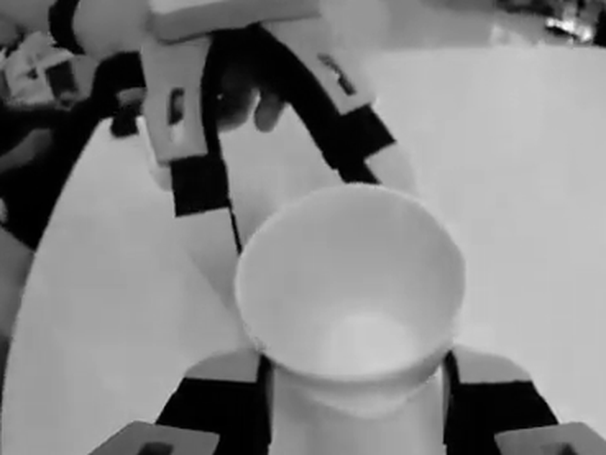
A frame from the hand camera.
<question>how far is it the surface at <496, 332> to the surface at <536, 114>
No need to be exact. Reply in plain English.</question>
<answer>Roughly 33 cm in a straight line.</answer>
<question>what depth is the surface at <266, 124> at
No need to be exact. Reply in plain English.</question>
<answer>Approximately 18 cm.</answer>
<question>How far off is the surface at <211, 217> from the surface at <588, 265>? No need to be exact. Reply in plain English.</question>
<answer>It comes to 27 cm.</answer>
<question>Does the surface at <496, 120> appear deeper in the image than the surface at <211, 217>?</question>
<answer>yep</answer>
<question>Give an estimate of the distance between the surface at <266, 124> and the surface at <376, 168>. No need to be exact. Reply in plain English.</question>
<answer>7 cm</answer>
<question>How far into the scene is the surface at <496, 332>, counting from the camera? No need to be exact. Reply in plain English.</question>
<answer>Depth: 19 cm.</answer>
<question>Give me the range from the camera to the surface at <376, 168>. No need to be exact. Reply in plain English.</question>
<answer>Looks like 14 cm.</answer>
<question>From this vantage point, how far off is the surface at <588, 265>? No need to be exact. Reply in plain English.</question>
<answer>Roughly 21 cm.</answer>
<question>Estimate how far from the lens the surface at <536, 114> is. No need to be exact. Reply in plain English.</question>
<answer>36 cm or so.</answer>
